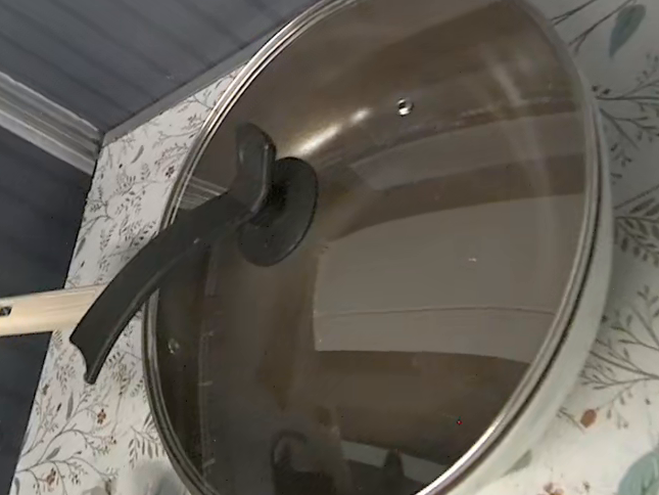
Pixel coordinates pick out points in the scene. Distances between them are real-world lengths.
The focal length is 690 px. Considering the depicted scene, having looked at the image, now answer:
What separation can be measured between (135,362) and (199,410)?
20.7cm

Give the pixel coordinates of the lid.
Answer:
(376, 251)

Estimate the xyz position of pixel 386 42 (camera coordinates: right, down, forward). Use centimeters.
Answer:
(3.3, -12.4, 46.6)

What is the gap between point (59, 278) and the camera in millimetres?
897

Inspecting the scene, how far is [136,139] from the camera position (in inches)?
32.26

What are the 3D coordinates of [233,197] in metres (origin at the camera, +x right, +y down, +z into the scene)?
(-0.054, -0.026, 0.386)

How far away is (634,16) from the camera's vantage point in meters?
0.444

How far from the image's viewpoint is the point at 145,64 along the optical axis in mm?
801

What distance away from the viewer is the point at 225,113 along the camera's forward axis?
53.1cm

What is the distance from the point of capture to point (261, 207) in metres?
0.381

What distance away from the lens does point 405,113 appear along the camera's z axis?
0.479 m

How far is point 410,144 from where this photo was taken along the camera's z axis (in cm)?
47.7

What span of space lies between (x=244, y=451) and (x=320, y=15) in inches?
10.50
